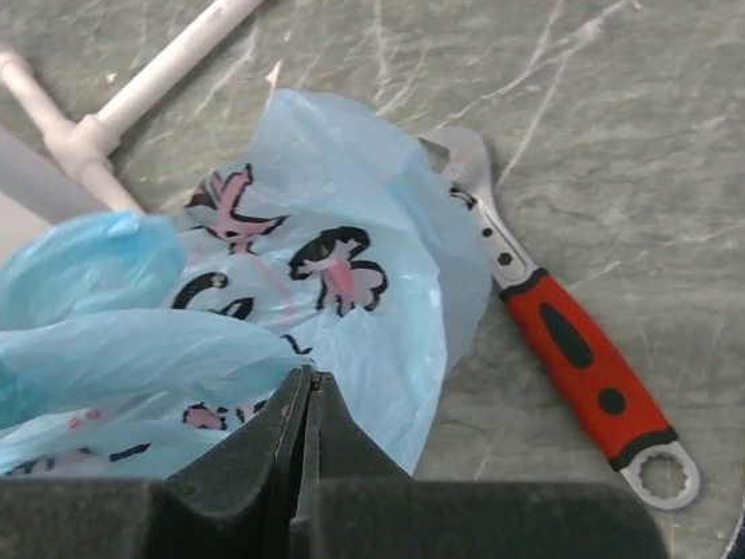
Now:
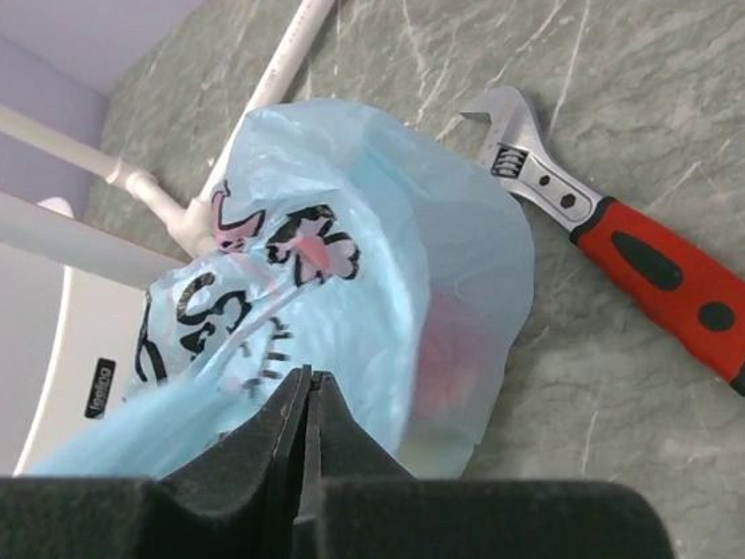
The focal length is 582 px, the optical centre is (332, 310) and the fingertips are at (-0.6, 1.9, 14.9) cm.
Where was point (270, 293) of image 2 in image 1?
[285, 308]
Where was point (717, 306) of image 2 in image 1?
[614, 393]
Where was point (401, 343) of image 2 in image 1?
[418, 395]
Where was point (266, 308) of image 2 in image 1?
[276, 321]
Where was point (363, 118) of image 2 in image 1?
[406, 149]
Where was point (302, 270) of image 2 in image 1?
[327, 294]
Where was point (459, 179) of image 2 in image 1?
[466, 236]
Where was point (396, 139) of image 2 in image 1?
[425, 180]
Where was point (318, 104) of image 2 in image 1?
[357, 111]
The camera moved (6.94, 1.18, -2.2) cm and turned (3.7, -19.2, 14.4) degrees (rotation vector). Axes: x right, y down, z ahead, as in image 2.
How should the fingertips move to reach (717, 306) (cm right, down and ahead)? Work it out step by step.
Match in image 1: (614, 393)
Lens distortion: small
Without the rotation = (614, 393) rotated by (-3.7, 19.2, -14.4) degrees = (940, 337)
Shift in x = 940 - 717 = 223 px
Pixels from centre = 940 - 332 = 608 px
Depth = (focal length * move right - pixels from centre * move ahead) / shift = (582 * 6.94 - 608 * (-2.2)) / 223 = (4039.08 - (-1337.6)) / 223 = 5376.68 / 223 = 24.1 cm
Right of the camera: about 16.1 cm
Down from the camera: about -0.1 cm
Offset = (right, down, depth) - fingertips = (16.1, -0.1, 24.1) - (-0.6, 1.9, 14.9) = (16.7, -2.0, 9.2) cm
Would closing now pinch that exact spot? no
